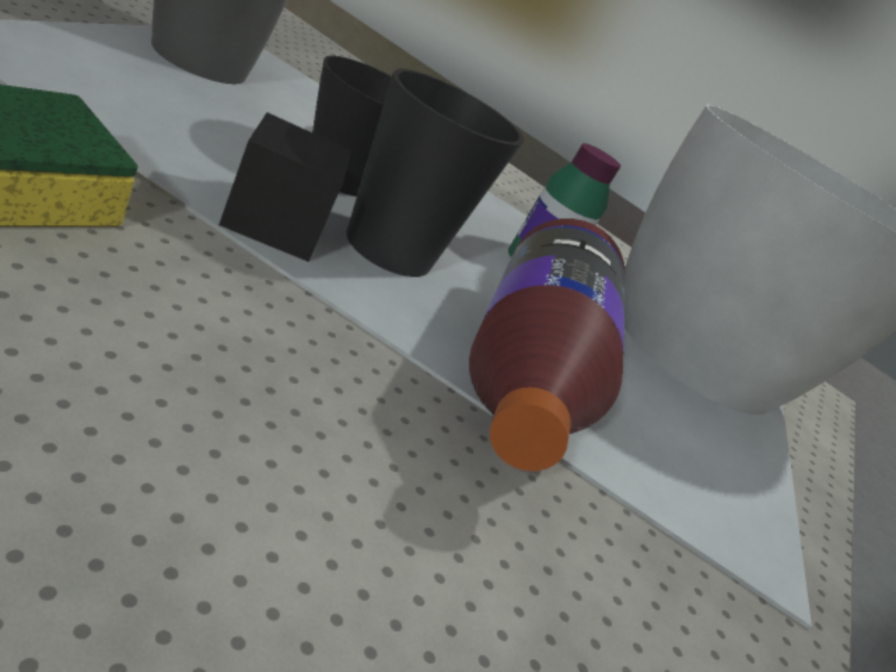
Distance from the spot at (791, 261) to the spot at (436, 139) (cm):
21.1
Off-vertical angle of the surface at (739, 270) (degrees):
7
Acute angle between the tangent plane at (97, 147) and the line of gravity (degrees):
90
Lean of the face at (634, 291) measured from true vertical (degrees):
16
